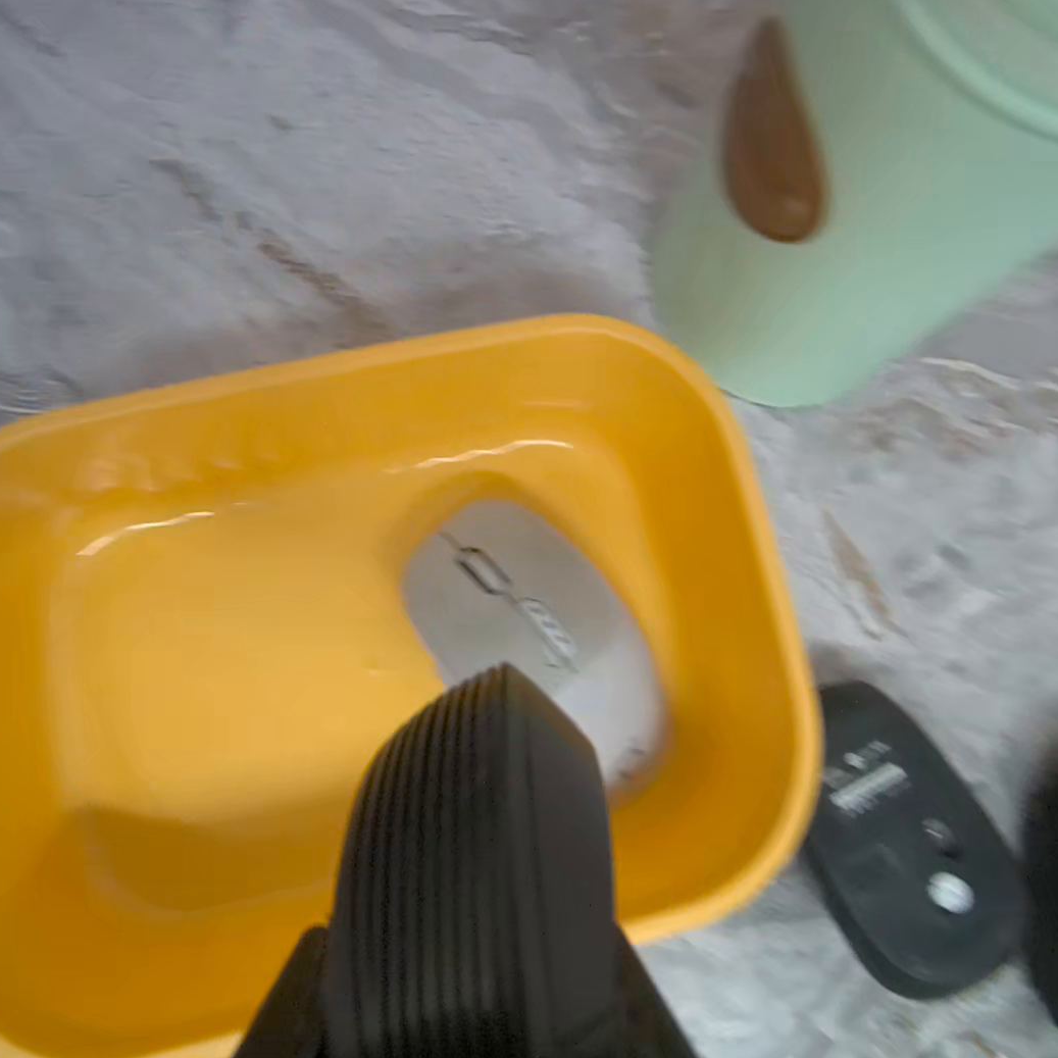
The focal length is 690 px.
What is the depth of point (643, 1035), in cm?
7.0
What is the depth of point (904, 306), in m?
0.19
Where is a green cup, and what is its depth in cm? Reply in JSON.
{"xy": [981, 104], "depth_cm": 13.4}
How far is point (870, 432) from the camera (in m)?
0.27
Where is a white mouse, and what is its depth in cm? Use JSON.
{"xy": [506, 598], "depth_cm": 21.5}
